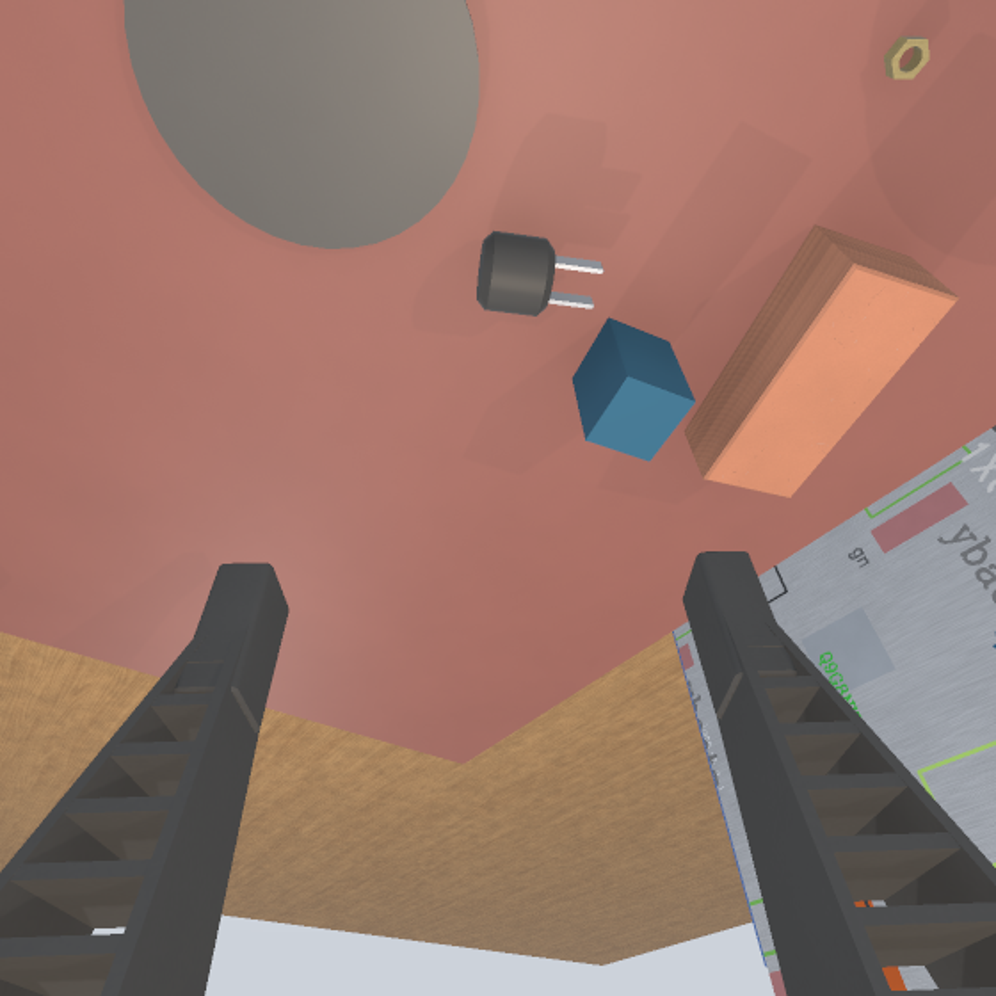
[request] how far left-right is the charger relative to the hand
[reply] 0.6 inches to the right to line up with the charger.
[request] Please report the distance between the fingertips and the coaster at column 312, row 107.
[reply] I'd put it at 6.1 inches.
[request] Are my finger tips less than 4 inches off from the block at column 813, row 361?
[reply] No.
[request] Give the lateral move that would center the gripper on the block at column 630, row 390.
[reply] Around 2.0 inches to the right.
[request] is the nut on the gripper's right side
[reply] Yes.
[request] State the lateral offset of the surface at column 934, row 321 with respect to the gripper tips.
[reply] Just about 5.9 inches to the right.
